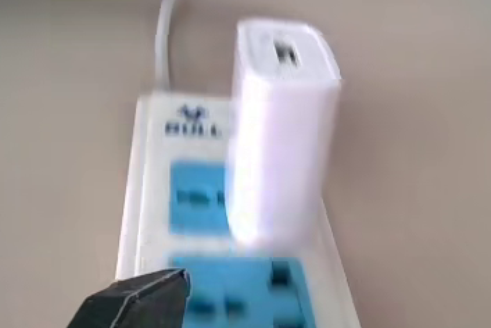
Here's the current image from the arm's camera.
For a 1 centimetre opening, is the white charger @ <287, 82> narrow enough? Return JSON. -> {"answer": false}
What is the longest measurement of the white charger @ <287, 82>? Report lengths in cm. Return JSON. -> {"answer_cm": 7}
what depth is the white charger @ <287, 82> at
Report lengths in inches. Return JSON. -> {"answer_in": 5}
